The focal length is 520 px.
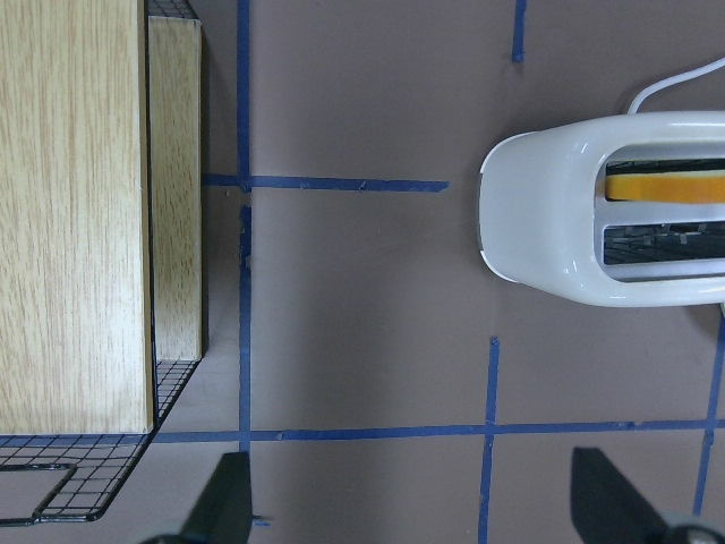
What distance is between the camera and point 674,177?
338 mm

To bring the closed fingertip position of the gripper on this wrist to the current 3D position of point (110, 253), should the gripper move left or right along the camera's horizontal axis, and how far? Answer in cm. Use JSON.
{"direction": "left", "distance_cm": 15.4}

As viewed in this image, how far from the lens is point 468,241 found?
49.7cm

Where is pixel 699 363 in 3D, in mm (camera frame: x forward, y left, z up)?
(546, -347, -96)

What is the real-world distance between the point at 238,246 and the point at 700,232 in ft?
1.241

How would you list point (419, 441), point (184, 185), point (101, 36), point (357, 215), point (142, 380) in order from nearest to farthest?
point (101, 36), point (142, 380), point (184, 185), point (357, 215), point (419, 441)

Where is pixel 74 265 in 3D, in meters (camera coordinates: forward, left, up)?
(0.289, 0.162, 0.003)

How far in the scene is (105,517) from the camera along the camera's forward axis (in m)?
0.495

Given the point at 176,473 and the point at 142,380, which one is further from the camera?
the point at 176,473

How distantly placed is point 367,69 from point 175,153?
18.2 cm

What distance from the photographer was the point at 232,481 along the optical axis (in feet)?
0.422

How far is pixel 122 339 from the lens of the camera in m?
0.298

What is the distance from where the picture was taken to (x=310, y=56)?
1.495 feet

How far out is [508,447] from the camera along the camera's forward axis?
1.748ft

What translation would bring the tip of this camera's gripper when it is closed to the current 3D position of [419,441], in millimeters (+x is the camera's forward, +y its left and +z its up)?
(360, -40, -111)

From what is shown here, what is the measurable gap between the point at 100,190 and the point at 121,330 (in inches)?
3.09

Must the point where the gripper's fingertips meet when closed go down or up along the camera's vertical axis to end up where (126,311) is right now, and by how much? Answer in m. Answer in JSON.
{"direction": "up", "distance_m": 0.036}

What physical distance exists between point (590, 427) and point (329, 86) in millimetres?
426

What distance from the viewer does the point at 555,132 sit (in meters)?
0.376

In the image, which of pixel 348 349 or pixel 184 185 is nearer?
pixel 184 185

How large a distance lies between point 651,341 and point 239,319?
16.26 inches

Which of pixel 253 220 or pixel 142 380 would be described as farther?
pixel 253 220

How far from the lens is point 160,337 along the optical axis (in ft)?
1.525

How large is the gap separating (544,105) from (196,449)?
1.501 ft

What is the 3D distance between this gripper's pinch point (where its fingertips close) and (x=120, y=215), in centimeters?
21.5

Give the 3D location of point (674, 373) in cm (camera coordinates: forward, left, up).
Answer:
(54.4, -32.0, -10.7)

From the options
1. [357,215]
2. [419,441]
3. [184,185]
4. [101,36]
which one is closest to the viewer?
[101,36]
